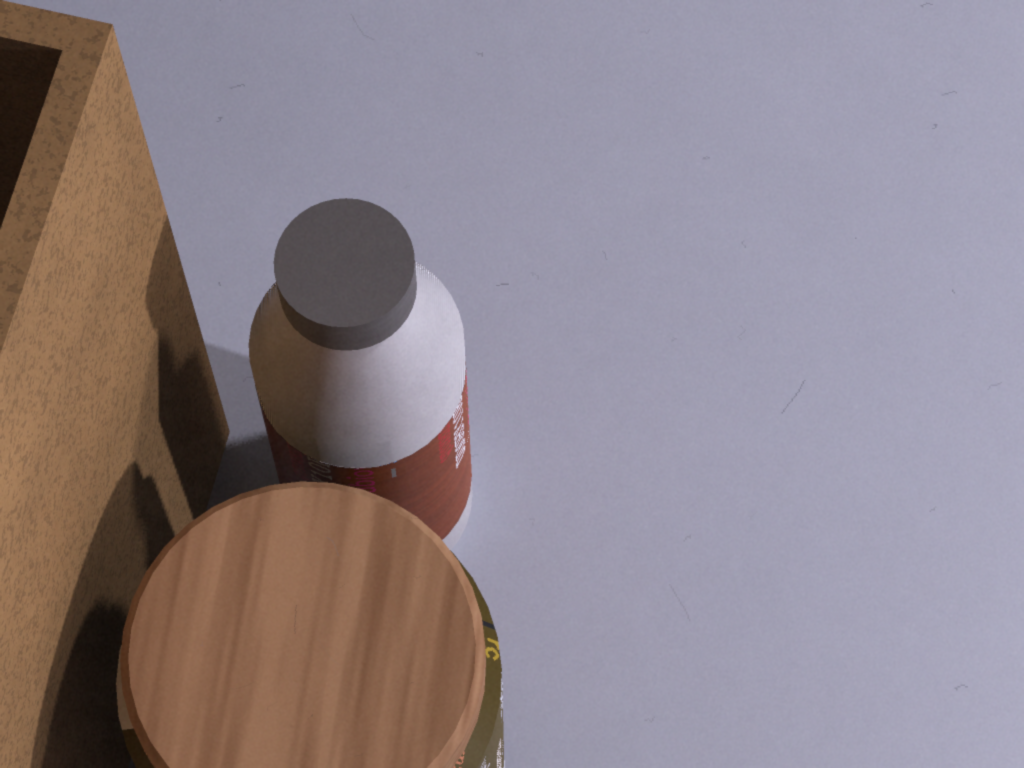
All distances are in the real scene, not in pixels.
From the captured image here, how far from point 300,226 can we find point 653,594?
174 mm

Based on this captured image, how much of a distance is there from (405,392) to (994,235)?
0.214m

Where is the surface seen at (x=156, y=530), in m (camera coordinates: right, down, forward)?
(-0.086, 0.036, 0.650)

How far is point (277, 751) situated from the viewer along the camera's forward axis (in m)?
0.559

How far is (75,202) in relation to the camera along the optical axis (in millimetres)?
512

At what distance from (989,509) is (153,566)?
0.241 m

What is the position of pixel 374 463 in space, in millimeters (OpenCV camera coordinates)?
(-32, 18, 613)

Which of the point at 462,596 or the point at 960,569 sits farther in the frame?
the point at 960,569

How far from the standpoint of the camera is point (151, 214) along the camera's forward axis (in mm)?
574

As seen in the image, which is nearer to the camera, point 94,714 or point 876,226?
point 94,714

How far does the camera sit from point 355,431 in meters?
0.598

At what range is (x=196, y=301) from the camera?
0.728 m

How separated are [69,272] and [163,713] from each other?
0.332ft

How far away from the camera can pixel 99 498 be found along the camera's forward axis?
585 millimetres

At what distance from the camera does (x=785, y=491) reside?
0.707 m

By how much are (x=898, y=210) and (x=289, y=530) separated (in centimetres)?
23.6

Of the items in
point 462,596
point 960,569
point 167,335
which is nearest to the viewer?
point 462,596

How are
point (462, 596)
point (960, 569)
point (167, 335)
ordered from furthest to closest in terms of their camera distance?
point (960, 569), point (167, 335), point (462, 596)

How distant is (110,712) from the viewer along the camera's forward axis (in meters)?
0.645

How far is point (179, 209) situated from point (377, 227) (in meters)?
0.179

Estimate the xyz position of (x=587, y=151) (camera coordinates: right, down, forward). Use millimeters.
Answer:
(21, -65, 744)

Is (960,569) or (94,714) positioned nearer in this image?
(94,714)

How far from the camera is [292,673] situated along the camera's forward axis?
0.565 m
